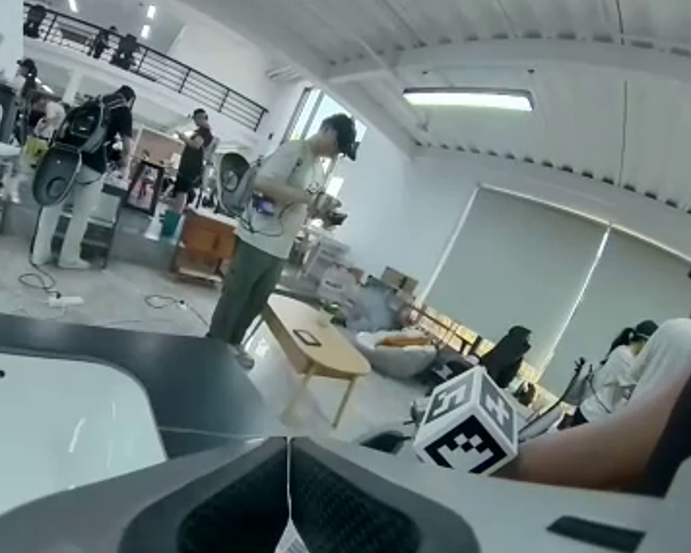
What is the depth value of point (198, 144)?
~3.61m
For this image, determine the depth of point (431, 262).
~4.08m
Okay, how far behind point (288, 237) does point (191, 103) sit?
~4.58m
